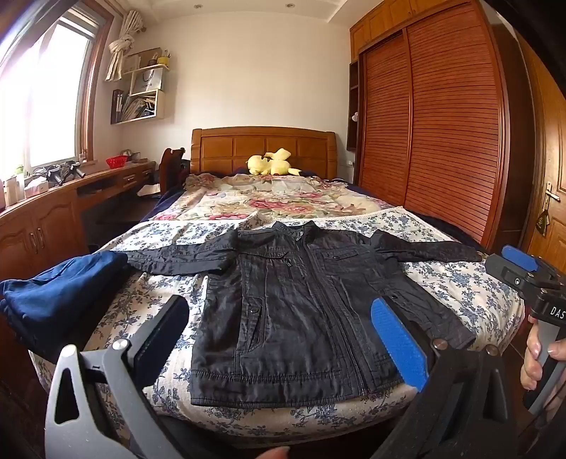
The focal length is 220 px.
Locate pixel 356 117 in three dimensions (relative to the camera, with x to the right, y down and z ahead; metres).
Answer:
(0.716, -1.132, 1.779)

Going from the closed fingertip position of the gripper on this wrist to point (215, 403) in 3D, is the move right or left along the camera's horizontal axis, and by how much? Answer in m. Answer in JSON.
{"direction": "left", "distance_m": 0.084}

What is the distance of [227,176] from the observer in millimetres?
1739

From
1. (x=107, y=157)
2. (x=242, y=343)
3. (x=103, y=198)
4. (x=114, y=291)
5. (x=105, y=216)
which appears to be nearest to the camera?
(x=242, y=343)

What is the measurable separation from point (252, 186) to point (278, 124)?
83.4 cm

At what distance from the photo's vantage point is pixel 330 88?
192.4 centimetres

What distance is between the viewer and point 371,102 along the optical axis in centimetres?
152.2

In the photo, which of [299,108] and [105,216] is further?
[299,108]

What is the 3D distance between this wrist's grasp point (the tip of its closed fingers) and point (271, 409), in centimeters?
22.8

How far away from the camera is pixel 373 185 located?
1679 mm

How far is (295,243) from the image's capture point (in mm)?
750

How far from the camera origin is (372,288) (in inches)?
19.37

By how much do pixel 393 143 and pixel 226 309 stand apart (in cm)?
154.5

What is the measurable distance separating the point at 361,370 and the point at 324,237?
1.791ft

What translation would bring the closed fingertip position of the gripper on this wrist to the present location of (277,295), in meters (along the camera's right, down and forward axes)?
(-0.008, 0.102, 0.343)

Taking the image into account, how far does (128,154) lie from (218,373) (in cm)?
237.3

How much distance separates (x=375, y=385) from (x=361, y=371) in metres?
0.034

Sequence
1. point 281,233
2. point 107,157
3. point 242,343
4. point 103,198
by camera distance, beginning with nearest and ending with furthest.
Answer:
point 242,343
point 281,233
point 103,198
point 107,157

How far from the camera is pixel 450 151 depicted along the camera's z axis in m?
0.816

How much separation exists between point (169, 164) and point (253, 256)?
1.120 metres

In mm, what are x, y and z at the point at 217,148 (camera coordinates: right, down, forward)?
(-617, -842, 1929)

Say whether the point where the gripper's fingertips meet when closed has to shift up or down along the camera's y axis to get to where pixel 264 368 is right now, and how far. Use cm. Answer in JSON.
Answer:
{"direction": "down", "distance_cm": 15.8}

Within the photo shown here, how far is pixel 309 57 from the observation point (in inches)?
68.94

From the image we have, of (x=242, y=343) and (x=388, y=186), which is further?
(x=388, y=186)

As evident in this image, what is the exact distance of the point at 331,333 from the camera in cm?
34.1

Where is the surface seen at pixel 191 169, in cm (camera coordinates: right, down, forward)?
(-87.5, -63.9, 192.6)

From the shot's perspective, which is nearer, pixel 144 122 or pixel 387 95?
pixel 387 95
